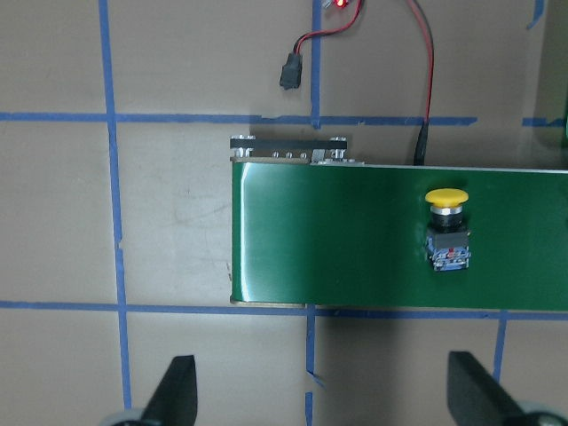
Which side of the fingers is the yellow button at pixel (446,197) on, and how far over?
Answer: For the yellow button at pixel (446,197): 145 mm to the right.
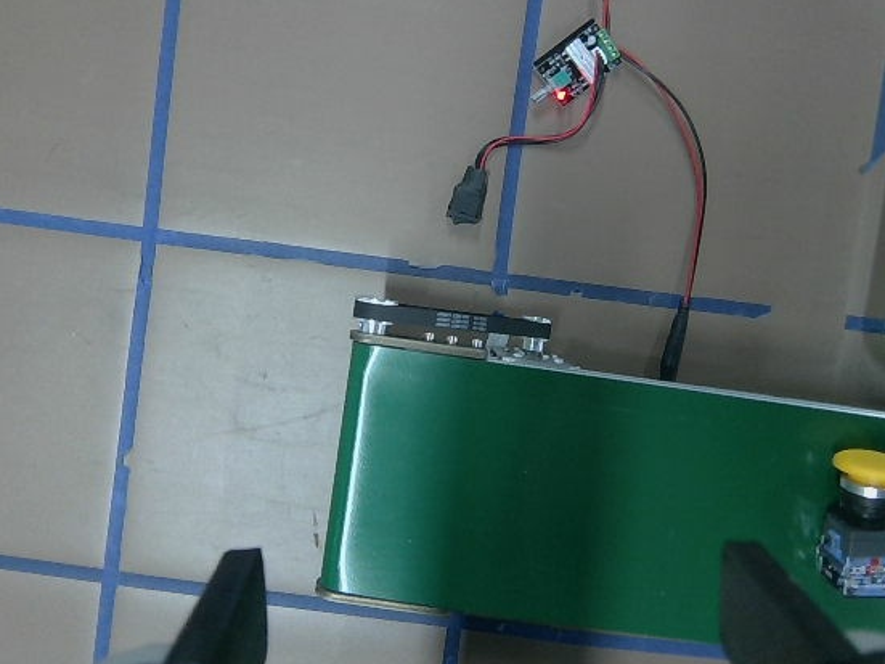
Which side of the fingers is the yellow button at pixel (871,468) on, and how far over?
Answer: For the yellow button at pixel (871,468): 240 mm to the right.
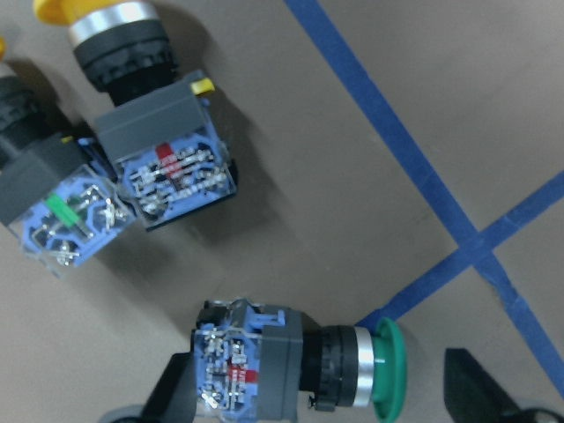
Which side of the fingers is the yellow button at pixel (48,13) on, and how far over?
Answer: For the yellow button at pixel (48,13): 83 mm to the left.
